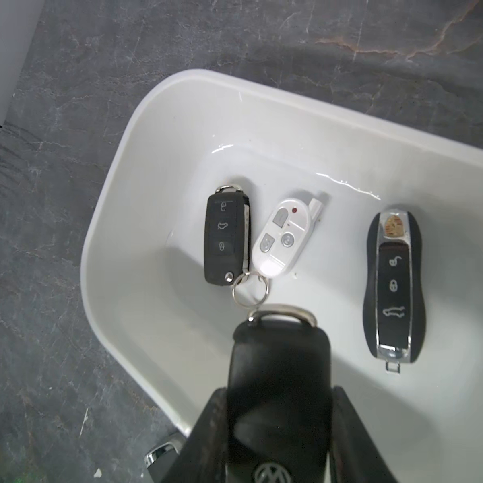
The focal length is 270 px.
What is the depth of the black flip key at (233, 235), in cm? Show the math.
True span ~ 3.5 cm
Edges: (204, 235), (250, 236)
Apparent span = sqrt((250 - 204)**2 + (236 - 235)**2) = 46 px
Distance = focal length * true span / apparent span = 270 * 3.5 / 46 = 20.5 cm
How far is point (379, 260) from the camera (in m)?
0.153
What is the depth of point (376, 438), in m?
0.163
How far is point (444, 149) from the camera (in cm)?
10.6
